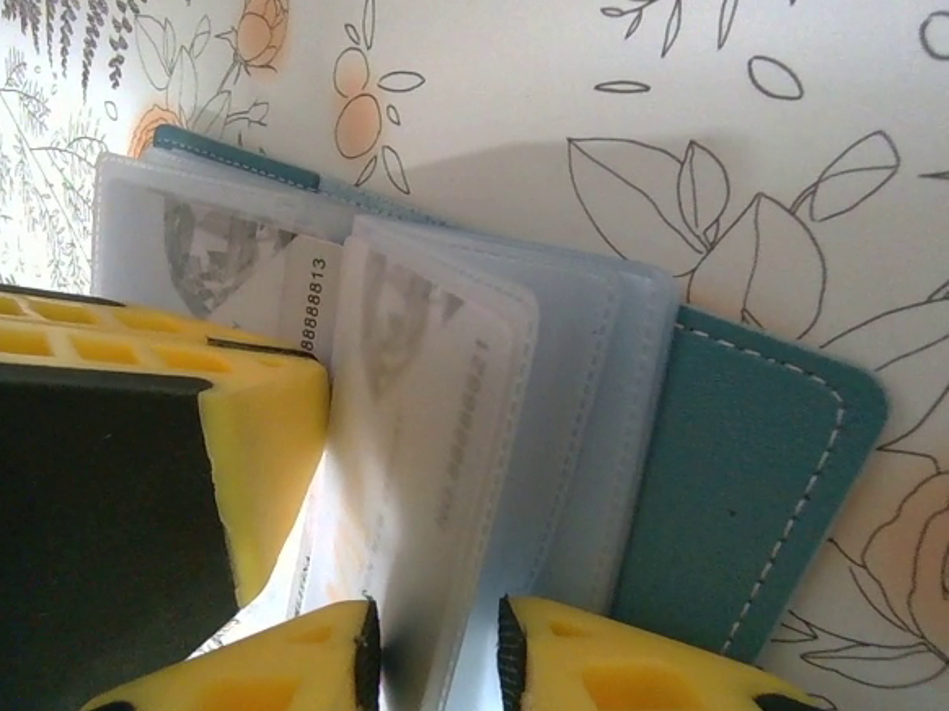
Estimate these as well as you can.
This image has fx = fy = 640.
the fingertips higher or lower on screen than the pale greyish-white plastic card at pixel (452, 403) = lower
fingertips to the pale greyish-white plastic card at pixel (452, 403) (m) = 0.035
